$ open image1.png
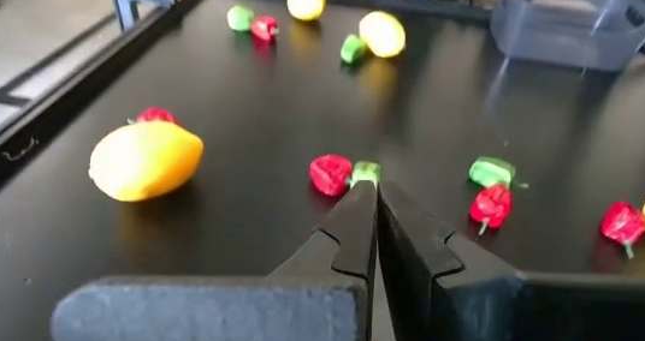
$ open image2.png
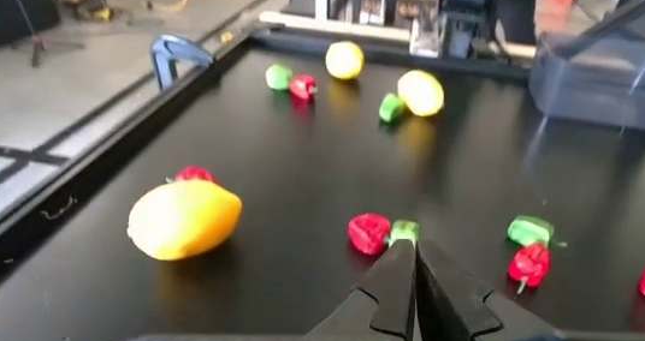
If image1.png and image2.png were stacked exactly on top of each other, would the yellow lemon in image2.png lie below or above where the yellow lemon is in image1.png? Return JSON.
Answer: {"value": "below"}
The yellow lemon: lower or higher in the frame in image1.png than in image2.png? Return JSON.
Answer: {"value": "higher"}
